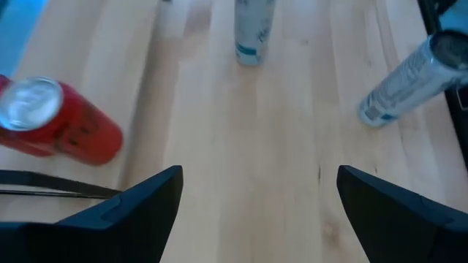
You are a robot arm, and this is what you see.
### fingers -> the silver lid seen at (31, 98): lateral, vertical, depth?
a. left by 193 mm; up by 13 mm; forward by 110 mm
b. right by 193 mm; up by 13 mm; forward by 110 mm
a. left by 193 mm; up by 13 mm; forward by 110 mm

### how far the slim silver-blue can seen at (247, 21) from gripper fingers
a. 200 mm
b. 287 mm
b. 287 mm

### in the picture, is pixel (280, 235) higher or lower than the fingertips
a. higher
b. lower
b. lower

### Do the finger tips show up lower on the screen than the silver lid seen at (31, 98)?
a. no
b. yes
b. yes

